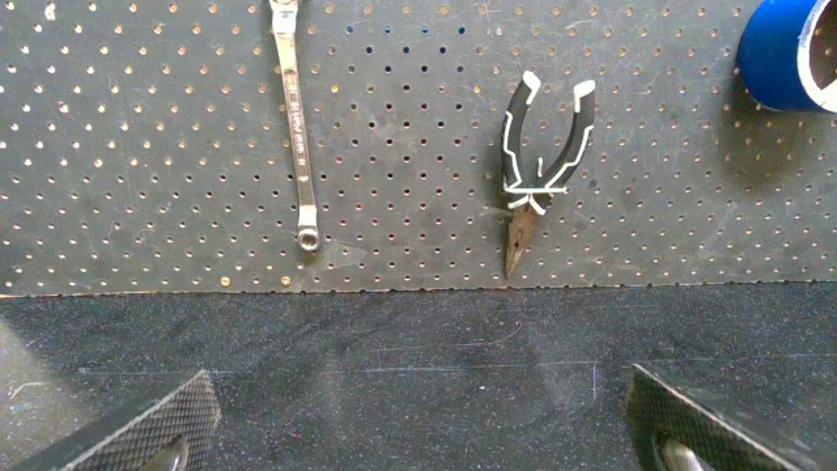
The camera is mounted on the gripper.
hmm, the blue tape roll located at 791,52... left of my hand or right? Right
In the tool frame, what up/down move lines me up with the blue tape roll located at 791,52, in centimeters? Up: 5.9 centimetres
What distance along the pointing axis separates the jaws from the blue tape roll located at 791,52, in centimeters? About 23.7 centimetres
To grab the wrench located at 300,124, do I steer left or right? Left
